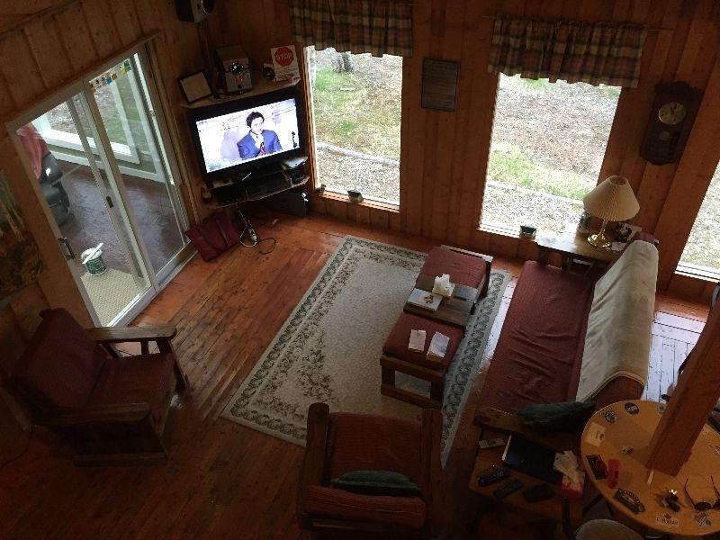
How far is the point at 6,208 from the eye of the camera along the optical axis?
3475 millimetres

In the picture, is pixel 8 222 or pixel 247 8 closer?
pixel 8 222

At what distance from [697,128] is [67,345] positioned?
454 centimetres

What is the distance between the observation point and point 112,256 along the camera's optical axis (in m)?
5.04

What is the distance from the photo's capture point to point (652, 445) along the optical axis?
8.73ft

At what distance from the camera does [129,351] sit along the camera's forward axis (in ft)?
15.1

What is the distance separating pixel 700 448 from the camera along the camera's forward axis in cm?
277

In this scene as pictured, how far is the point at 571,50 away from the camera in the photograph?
13.4 feet

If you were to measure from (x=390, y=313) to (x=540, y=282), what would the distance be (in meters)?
1.25

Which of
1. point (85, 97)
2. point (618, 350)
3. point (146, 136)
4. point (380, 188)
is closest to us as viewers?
point (618, 350)

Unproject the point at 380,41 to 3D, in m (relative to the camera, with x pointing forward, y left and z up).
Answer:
(4.63, -0.16, 1.83)

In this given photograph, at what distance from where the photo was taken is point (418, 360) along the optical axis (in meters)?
3.94

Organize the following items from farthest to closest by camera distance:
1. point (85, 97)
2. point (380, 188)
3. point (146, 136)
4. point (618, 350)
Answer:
point (380, 188)
point (146, 136)
point (85, 97)
point (618, 350)

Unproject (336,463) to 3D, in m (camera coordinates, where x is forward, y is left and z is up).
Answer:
(3.27, 0.14, -1.10)

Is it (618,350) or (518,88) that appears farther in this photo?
(518,88)

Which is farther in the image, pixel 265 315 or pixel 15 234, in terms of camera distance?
pixel 265 315

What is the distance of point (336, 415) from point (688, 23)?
3.43m

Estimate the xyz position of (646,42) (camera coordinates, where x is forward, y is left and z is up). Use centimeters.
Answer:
(395, -197, 156)

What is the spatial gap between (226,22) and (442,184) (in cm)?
242

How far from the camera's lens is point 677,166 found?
4.34m

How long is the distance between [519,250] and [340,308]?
1.81 metres

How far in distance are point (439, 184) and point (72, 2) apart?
3.19 m

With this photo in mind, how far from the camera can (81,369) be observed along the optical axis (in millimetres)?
3695
